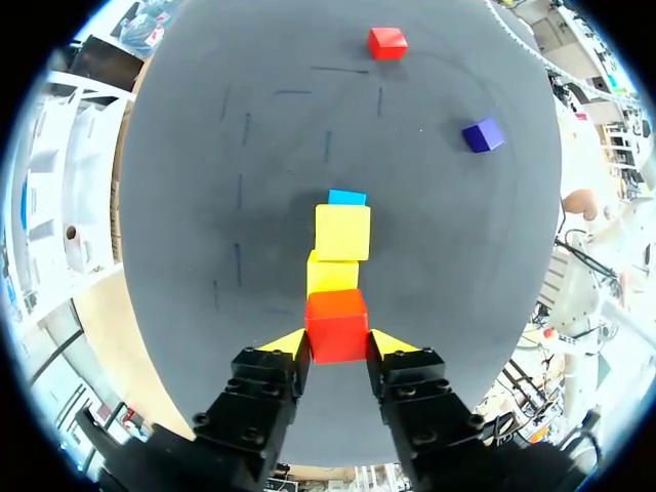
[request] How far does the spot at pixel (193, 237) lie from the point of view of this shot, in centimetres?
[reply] About 20.3 centimetres from the camera.
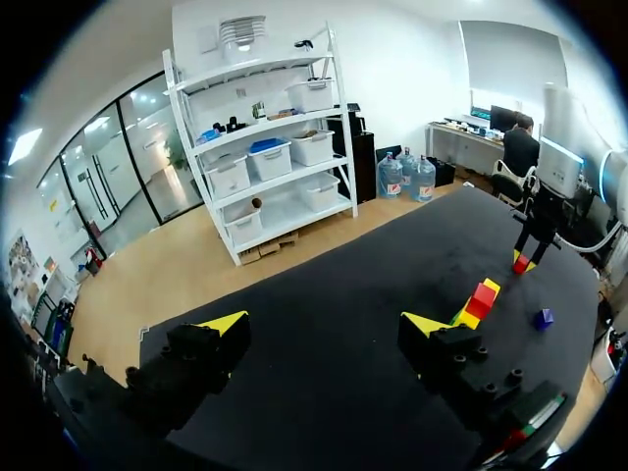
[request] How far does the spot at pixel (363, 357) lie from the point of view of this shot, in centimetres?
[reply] About 27.5 centimetres from the camera.
